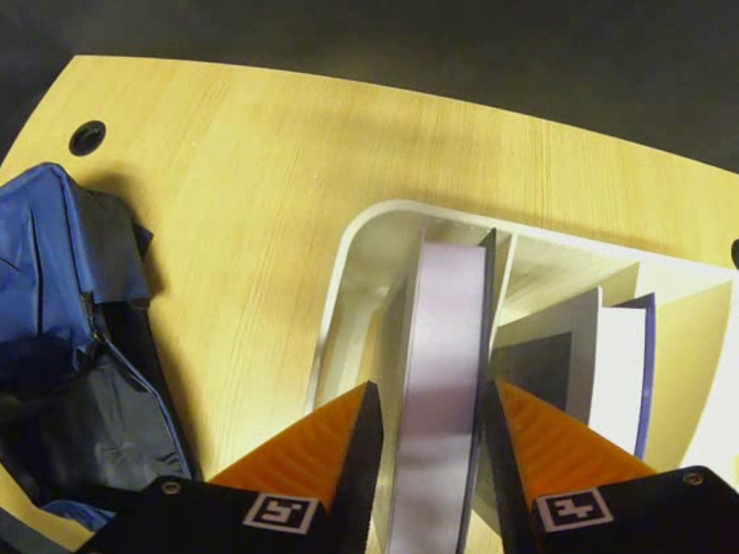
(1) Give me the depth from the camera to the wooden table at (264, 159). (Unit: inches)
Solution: 16.4 in
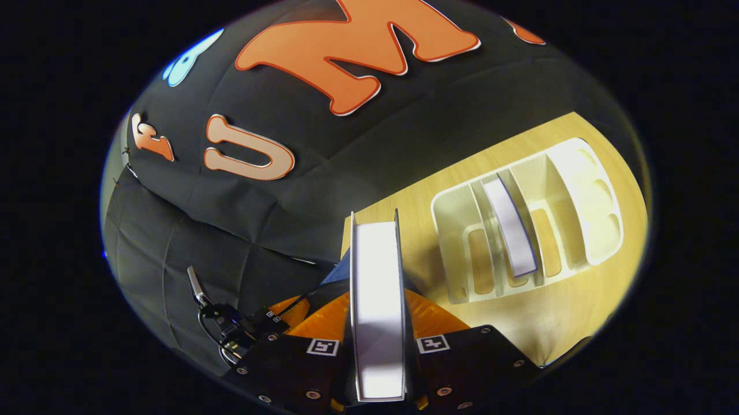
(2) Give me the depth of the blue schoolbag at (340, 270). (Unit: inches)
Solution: 22.5 in
